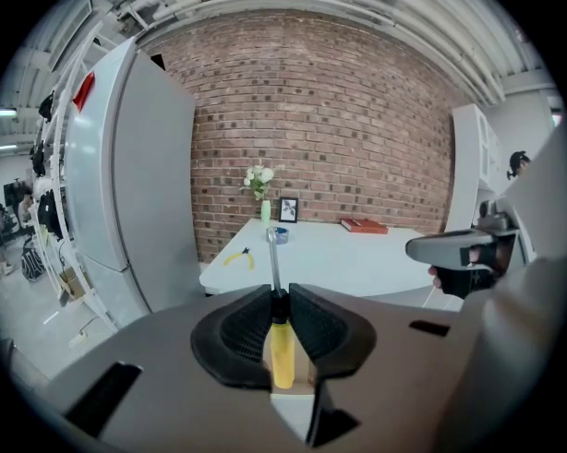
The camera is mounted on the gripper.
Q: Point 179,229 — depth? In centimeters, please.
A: 66.0 cm
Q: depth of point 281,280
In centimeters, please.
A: 33.4 cm
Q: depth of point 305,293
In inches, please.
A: 3.3 in
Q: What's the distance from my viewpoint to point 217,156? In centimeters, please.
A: 73.7 cm
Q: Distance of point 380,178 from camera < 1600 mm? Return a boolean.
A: true
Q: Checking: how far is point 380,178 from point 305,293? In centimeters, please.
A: 102.5 cm
